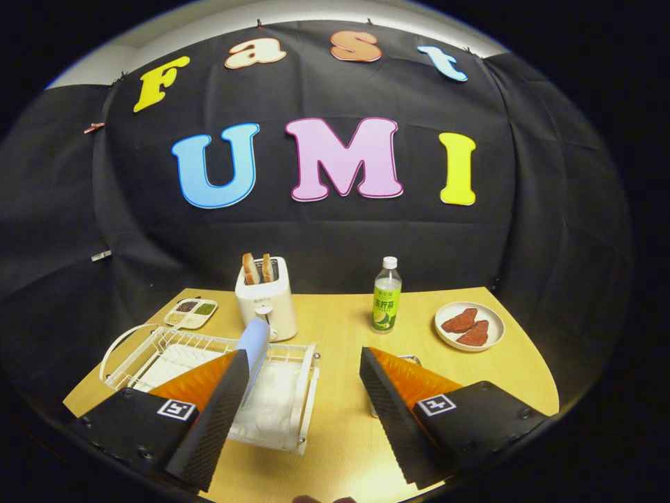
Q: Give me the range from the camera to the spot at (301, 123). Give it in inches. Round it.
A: That's 23 in.
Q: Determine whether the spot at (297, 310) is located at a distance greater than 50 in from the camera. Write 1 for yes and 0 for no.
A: 0
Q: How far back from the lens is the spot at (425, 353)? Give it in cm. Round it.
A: Its depth is about 44 cm.
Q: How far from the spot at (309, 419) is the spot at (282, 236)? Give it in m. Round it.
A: ~0.59 m
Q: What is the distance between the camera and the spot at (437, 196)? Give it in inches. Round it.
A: Estimated at 28 in.
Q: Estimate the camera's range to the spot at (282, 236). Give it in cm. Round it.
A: It's about 71 cm away.
